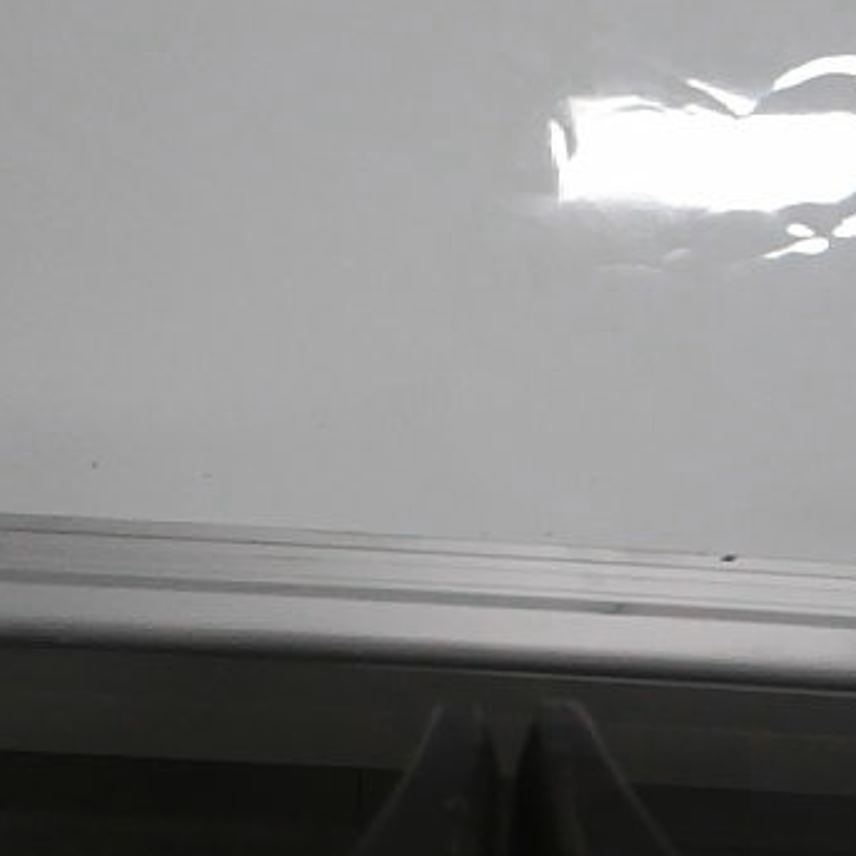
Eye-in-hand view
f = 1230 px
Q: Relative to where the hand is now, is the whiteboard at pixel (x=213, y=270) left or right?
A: Left
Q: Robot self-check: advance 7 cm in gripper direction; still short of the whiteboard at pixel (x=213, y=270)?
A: Yes
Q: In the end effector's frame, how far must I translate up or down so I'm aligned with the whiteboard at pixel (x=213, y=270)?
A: Up: 2.4 cm
